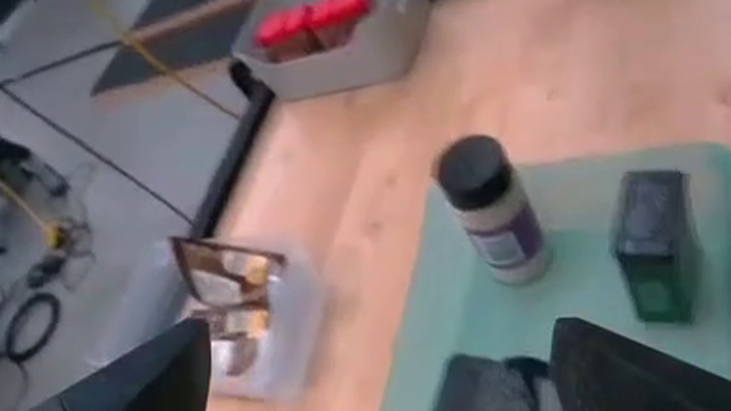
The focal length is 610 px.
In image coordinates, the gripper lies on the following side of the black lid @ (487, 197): left.
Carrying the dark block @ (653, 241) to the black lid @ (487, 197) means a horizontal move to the left in the frame.
